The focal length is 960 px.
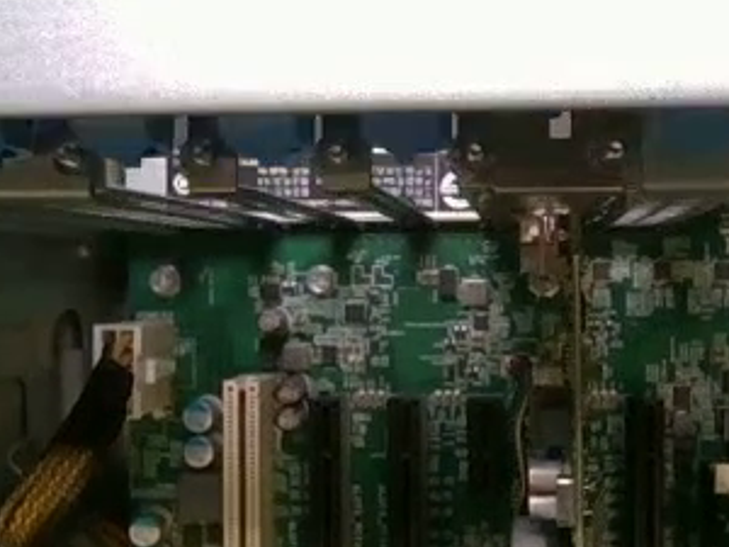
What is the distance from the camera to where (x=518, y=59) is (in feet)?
0.324

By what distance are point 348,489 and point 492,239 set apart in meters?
0.076

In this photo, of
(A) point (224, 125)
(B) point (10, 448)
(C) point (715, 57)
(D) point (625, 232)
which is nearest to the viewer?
(C) point (715, 57)

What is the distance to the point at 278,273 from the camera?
0.260 metres

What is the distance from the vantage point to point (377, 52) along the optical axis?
101 millimetres

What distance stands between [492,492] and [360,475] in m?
0.035

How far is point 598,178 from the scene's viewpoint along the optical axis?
0.455ft

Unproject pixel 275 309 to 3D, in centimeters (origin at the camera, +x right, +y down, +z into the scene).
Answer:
(-2.2, 0.9, 25.4)

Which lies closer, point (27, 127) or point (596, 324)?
point (27, 127)

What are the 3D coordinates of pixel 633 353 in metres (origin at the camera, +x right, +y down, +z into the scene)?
(0.070, 0.021, 0.244)

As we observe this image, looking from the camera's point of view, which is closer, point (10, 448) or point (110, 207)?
point (110, 207)

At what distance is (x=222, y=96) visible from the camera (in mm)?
104

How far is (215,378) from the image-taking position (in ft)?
0.859

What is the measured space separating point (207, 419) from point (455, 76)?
0.565 ft

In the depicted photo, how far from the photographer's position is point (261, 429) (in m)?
0.247

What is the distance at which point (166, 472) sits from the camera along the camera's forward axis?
0.263 metres

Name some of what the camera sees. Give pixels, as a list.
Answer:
- gpu (577, 402)

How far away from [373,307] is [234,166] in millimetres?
112
